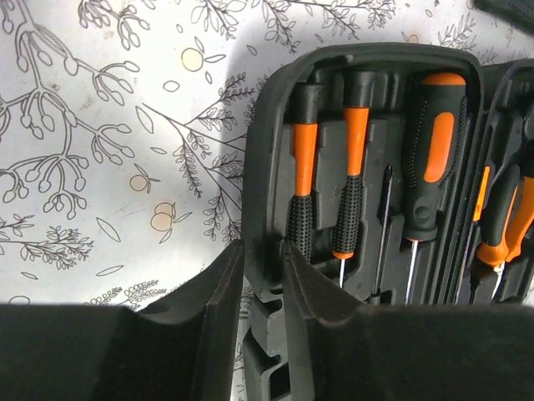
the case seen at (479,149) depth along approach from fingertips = 7.0 centimetres
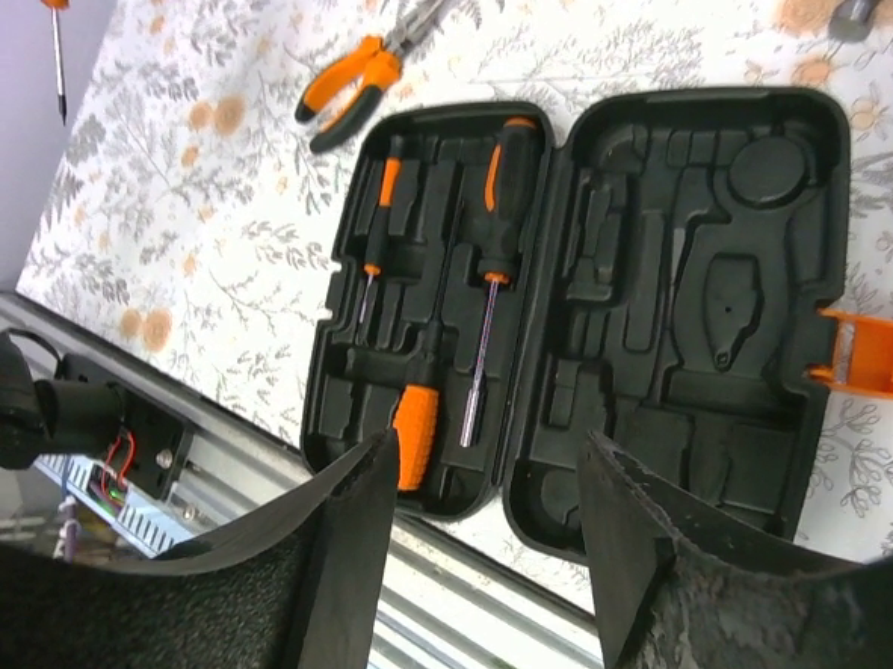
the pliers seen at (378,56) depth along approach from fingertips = 36.8 centimetres
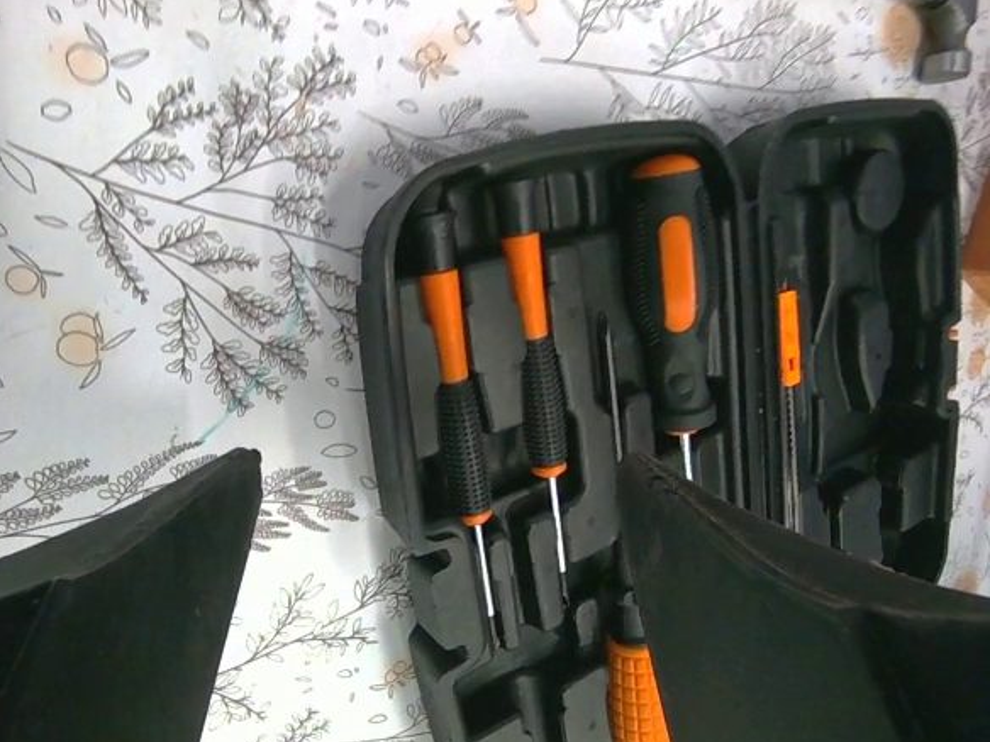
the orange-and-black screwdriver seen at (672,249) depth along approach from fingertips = 9.0 centimetres
